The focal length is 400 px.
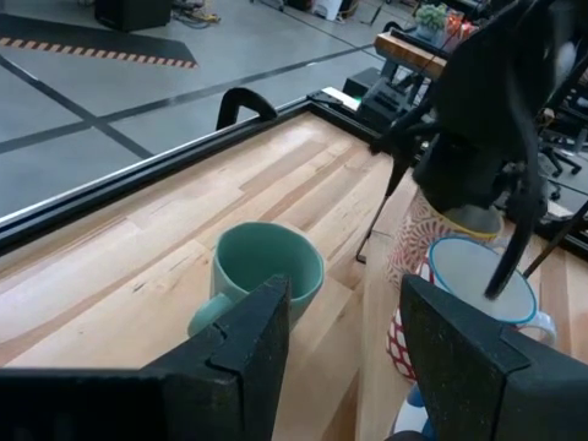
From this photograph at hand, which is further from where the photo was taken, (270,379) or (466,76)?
(466,76)

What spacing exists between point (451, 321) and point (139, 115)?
99.60 inches

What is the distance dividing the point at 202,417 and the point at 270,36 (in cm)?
470.2

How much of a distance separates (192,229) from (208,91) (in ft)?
8.622

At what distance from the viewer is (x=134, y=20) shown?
325.0cm

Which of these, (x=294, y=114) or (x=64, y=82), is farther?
(x=64, y=82)

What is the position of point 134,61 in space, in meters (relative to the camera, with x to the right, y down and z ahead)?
(-1.131, -1.125, 2.874)

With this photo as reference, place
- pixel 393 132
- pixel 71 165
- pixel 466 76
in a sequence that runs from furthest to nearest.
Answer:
1. pixel 71 165
2. pixel 393 132
3. pixel 466 76

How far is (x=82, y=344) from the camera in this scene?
12.81 inches

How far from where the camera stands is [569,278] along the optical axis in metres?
0.600

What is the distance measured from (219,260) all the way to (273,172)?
299 millimetres

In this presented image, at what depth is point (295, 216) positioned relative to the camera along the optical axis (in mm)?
532

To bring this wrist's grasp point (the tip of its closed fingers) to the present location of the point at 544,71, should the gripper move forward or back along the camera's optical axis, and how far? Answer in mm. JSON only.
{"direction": "forward", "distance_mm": 102}

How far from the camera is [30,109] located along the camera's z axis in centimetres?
208.9

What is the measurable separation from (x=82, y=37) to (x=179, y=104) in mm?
1044

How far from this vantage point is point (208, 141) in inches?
23.33

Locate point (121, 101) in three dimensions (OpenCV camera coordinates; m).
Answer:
(-1.020, -0.710, 2.412)

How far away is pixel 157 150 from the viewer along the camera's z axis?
2.133 metres

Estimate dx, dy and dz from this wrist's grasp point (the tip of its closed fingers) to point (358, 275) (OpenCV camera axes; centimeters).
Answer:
(6.2, 4.6, 36.9)

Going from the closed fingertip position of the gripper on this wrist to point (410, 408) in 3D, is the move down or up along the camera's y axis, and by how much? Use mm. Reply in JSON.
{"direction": "down", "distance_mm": 104}

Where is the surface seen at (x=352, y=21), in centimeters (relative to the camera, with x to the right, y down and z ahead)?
(86.1, -292.8, 580.3)

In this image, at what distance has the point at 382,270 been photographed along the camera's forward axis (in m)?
0.426

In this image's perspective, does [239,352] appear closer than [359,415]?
Yes

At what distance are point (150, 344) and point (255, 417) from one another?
306 mm

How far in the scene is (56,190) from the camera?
5.546ft

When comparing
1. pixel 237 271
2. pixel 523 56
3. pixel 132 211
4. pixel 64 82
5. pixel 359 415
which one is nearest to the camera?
pixel 523 56

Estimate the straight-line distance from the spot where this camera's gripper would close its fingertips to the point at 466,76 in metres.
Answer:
0.183
